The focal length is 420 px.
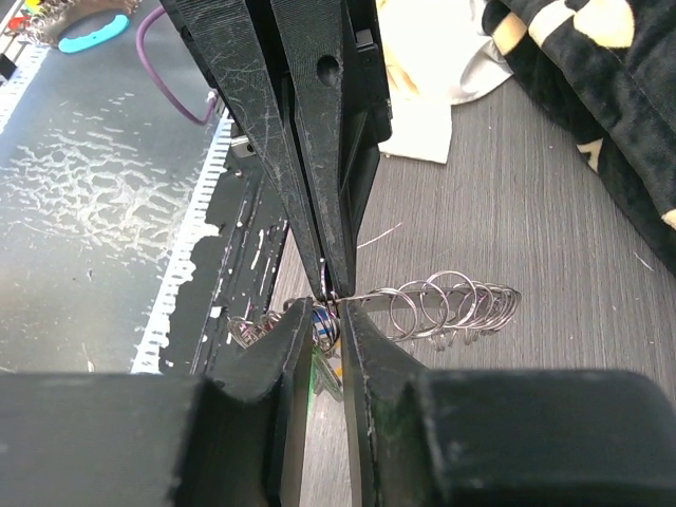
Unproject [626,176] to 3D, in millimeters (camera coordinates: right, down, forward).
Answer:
(286, -79, 398)

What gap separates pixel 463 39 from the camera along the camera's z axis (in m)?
0.500

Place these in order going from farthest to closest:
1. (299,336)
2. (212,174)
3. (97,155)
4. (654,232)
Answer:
(97,155) → (212,174) → (654,232) → (299,336)

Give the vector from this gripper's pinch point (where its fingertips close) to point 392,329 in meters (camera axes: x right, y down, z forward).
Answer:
(0.063, 0.054, 0.270)

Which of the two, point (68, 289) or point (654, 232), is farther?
point (68, 289)

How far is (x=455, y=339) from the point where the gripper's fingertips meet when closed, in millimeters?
297

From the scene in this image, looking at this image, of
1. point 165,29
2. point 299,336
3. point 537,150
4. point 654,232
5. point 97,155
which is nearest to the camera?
point 299,336

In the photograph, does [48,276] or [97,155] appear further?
[97,155]

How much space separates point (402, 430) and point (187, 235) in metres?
0.485

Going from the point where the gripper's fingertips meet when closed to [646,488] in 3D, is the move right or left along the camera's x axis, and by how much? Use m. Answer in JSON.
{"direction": "right", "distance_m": 0.024}

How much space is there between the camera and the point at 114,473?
3.0 centimetres

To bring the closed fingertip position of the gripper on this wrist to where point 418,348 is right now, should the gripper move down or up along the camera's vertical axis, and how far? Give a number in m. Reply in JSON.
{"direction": "down", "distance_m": 0.071}

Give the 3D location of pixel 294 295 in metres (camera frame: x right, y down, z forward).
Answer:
(-0.041, 0.040, 0.451)

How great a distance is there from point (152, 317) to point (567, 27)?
1.684 feet

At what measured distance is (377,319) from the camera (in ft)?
1.399

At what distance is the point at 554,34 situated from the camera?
0.397 meters

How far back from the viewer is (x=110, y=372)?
439 millimetres

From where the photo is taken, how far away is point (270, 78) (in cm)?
13.9

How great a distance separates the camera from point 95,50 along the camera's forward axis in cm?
65.0

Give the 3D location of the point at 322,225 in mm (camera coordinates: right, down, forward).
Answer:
(-3, -12, 149)

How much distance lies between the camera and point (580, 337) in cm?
39.7

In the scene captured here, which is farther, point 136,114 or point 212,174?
point 136,114

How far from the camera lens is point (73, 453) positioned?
31 millimetres

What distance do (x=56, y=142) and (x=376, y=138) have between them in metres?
0.575

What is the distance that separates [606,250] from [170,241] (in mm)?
483

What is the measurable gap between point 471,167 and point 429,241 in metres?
0.109

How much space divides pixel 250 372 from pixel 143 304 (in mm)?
432
